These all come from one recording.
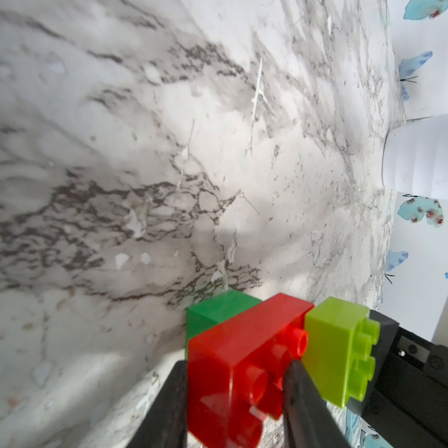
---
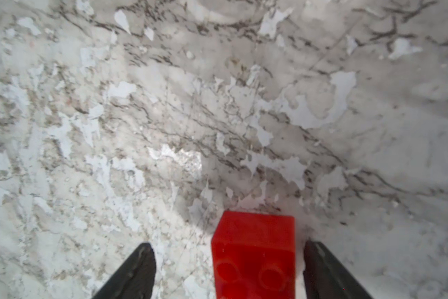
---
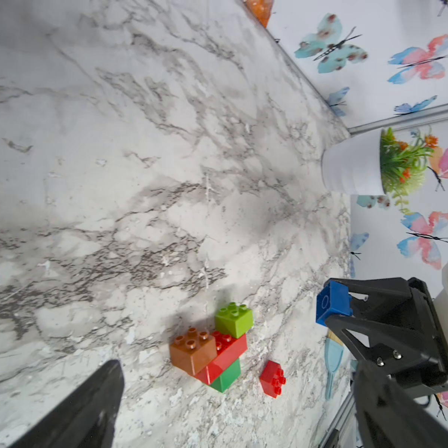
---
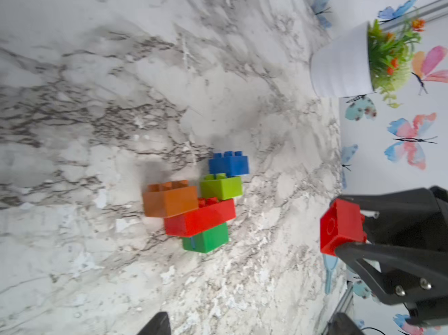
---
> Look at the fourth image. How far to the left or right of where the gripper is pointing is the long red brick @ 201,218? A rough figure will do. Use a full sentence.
I need to move sideways to line up with the long red brick @ 201,218, and the move is 4cm left.
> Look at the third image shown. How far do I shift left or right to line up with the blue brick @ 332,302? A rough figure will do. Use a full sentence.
The horizontal offset in the image from the tool tip to the blue brick @ 332,302 is 9cm right.
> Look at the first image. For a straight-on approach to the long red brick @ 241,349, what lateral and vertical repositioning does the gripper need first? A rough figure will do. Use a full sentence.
To center the long red brick @ 241,349 on the tool axis, the gripper moves 0cm right and 2cm up.
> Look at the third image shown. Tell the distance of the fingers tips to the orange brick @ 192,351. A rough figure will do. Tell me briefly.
Straight-line range from the fingertips to the orange brick @ 192,351: 15cm.
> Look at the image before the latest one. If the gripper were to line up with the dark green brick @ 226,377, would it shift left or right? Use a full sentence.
Relative to my fingers, the dark green brick @ 226,377 is on my left.
